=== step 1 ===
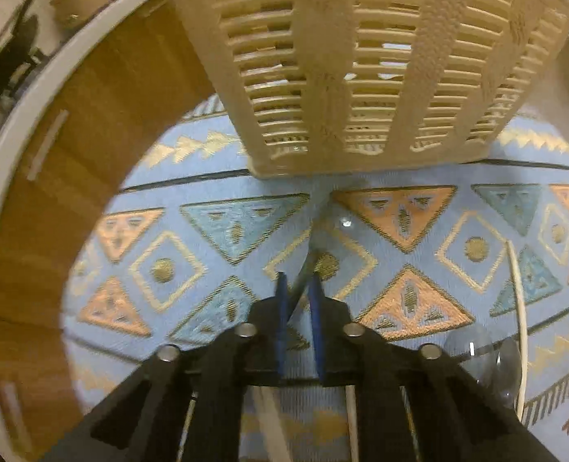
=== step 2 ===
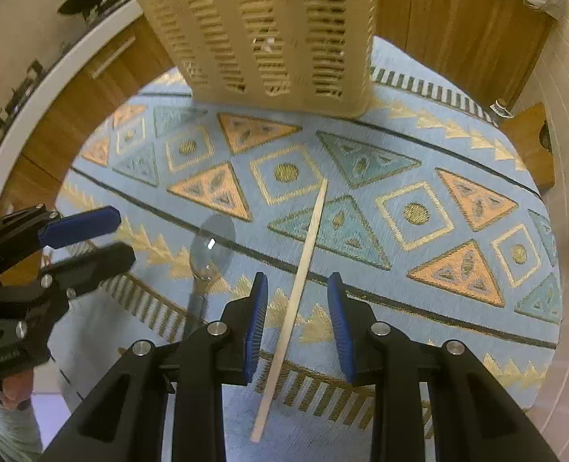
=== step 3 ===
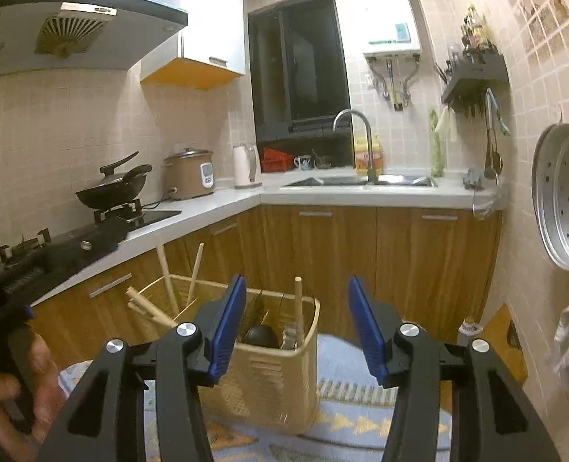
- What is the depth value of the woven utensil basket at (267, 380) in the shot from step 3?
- It's 175 mm away.
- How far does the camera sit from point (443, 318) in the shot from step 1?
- 114 mm or so.
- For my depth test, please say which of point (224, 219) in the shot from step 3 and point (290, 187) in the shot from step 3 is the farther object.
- I think point (290, 187) in the shot from step 3.
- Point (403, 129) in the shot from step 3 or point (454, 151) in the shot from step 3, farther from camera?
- Point (403, 129) in the shot from step 3 is the farther one.
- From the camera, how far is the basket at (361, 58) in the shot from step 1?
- 85 mm.
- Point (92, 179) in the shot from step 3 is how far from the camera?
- 894 mm or so.
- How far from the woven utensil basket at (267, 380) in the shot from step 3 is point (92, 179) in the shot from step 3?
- Straight line: 1185 mm.
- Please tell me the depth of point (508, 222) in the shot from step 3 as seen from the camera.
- Somewhere near 613 mm.
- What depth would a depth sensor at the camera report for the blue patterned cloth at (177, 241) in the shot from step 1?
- Close to 152 mm.
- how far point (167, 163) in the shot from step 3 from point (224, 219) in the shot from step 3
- approx 513 mm
